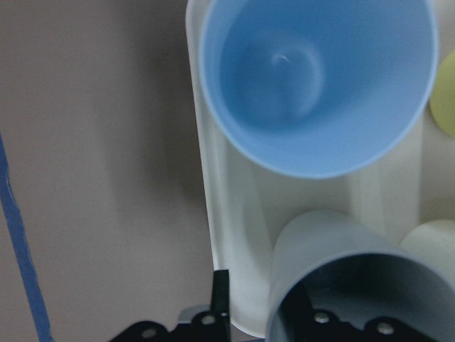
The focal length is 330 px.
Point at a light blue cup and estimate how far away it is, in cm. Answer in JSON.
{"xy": [316, 85], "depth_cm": 17.6}
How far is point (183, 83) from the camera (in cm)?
18.2
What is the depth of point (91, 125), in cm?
18.5
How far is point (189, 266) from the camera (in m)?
0.204
